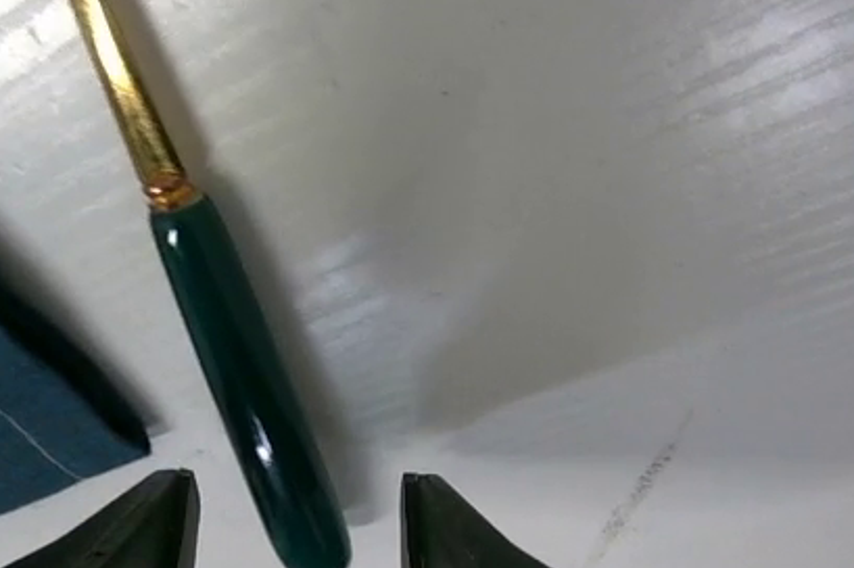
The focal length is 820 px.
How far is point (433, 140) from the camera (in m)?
0.119
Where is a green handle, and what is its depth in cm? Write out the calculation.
Location: (228, 328)
Endpoints: (218, 405), (286, 378)
Size in pixels = √((286 - 218)² + (405 - 378)²) = 73 px
Real size ≈ 1.3 cm
Distance = focal length × real size / size in pixels = 820 × 1.3 / 73 = 14.6 cm
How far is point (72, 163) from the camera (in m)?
0.128
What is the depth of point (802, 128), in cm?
11.1
